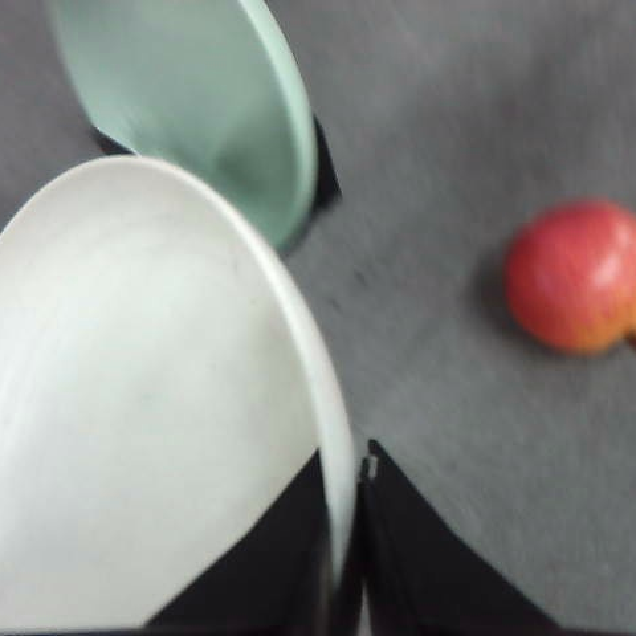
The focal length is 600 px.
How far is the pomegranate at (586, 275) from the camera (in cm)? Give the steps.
Real size ≈ 7.8 cm
Endpoints: (586, 200), (586, 353)
Apparent size = 353 − 200 = 153 px
Depth = focal length × real size ÷ apparent size = 600 × 7.8 ÷ 153 = 30.6 cm
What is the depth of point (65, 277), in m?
0.189
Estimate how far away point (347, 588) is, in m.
0.099
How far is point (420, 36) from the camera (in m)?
0.449
